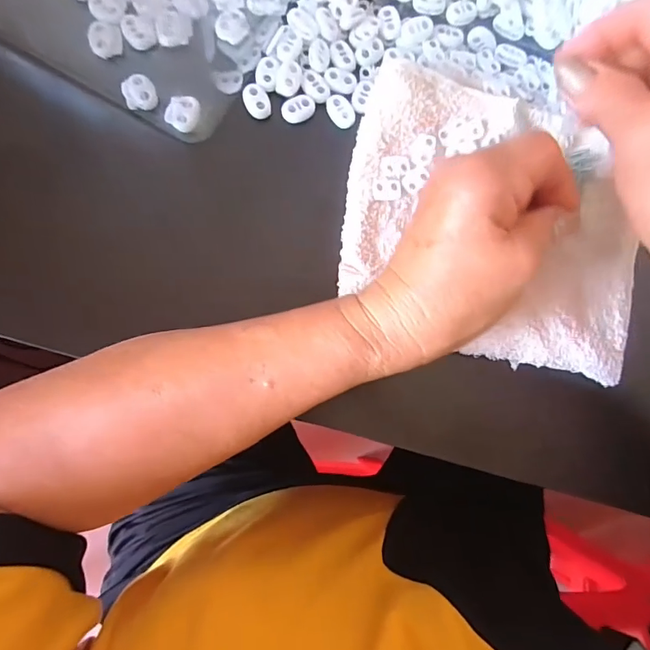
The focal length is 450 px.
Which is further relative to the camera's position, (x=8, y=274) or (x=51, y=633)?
(x=8, y=274)

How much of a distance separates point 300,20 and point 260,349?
23.0 centimetres

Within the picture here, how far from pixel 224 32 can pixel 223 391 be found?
238mm

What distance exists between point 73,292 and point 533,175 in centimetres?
26.6

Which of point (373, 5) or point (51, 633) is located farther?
point (373, 5)

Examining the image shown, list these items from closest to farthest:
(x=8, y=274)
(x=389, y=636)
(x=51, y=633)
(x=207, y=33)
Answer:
(x=51, y=633) < (x=389, y=636) < (x=8, y=274) < (x=207, y=33)

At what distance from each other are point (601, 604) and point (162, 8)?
0.861 meters

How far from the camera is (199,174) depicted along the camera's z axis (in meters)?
0.297

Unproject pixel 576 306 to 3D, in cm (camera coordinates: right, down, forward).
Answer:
(15.8, -1.1, 29.2)

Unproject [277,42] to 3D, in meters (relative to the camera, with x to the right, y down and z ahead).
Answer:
(-0.032, -0.182, 0.309)

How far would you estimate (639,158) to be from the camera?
0.686ft

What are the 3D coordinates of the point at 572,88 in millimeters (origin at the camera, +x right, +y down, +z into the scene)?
(124, -118, 240)

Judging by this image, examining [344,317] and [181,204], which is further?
[181,204]

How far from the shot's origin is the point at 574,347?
0.284 meters

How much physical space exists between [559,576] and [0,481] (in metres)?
1.099

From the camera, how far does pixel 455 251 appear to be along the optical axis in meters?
0.198

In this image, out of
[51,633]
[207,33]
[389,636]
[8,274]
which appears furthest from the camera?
[207,33]

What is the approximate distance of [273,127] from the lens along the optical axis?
1.005 feet

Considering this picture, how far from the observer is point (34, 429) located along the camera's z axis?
7.83 inches

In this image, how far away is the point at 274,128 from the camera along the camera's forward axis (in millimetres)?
306

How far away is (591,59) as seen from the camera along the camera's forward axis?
0.768 ft

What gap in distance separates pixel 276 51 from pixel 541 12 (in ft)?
0.591

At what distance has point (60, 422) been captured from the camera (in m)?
0.201
